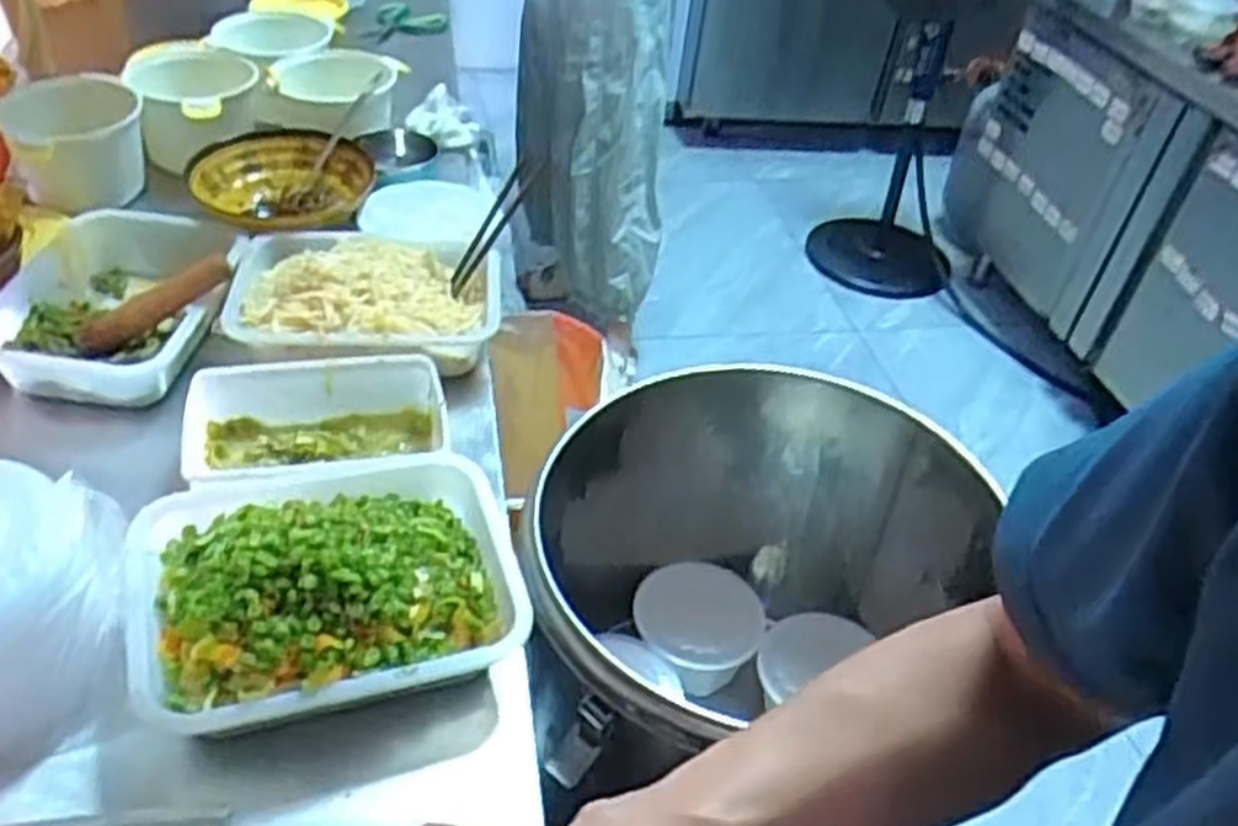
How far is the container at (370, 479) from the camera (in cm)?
74.2
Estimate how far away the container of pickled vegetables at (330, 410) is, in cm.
89.9
